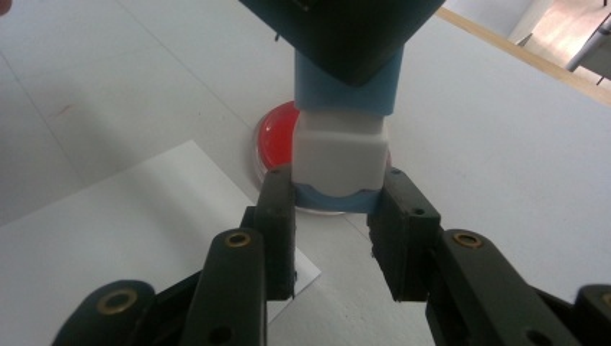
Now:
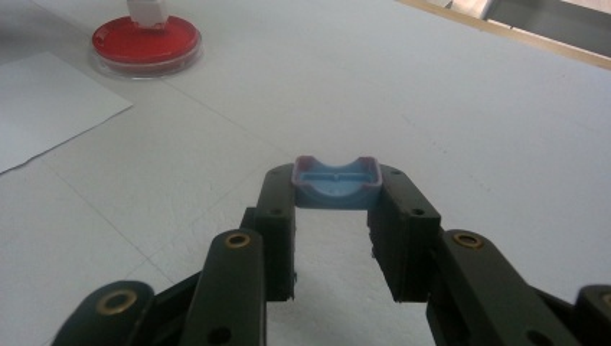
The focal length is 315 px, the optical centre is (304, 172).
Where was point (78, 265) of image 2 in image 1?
out of view
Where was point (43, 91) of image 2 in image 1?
[197, 224]
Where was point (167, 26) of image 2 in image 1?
hidden
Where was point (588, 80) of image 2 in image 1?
out of view
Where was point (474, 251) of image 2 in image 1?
on the gripper
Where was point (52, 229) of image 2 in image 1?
out of view
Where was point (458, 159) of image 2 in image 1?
out of view
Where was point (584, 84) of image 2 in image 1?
out of view
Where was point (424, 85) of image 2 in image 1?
out of view
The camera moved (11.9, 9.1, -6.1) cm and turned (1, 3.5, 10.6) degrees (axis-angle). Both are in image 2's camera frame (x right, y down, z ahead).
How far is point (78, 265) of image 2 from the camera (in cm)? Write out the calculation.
In image 1: out of view, so can't triangulate
Estimated depth ≈ 13.3 cm
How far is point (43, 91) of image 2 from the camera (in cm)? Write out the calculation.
In image 1: (197, 224)
Lens distortion: small
Corrected for the turn = (197, 224) rotated by (-1, -3.5, -10.6) degrees = (187, 252)
Disparity in y = 252 - 91 = 161 px
Pixels from centre = 252 - 172 = 80 px
Depth = (focal length × move down - pixels from centre × move ahead) / disparity = (315 × 9.1 - 80 × (-6.1)) / 161 = (2866.5 - (-488)) / 161 = 3354.5 / 161 = 20.8 cm
